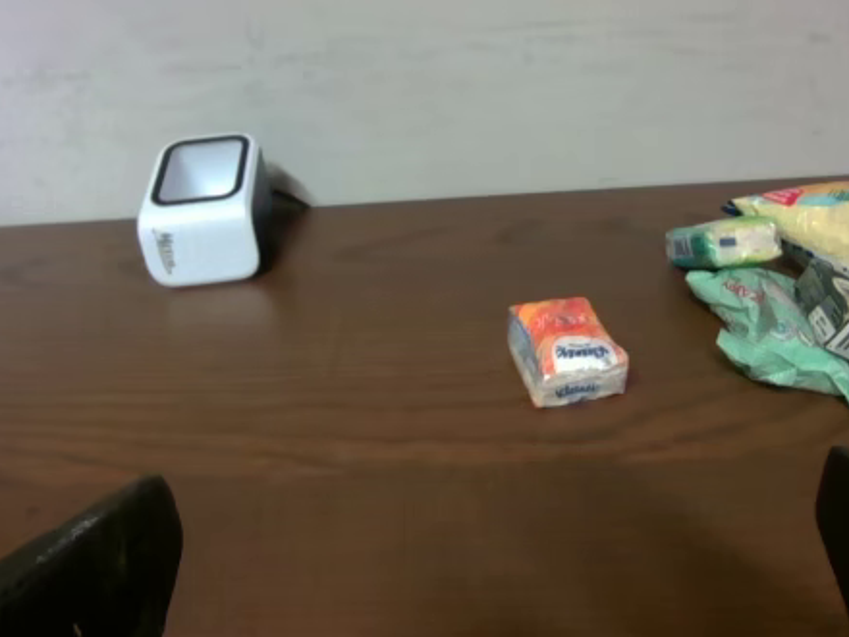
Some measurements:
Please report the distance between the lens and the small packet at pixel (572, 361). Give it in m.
0.349

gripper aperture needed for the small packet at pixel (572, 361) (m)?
0.061

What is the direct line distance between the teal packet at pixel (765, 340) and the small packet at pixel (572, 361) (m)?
0.114

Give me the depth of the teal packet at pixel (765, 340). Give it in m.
0.361

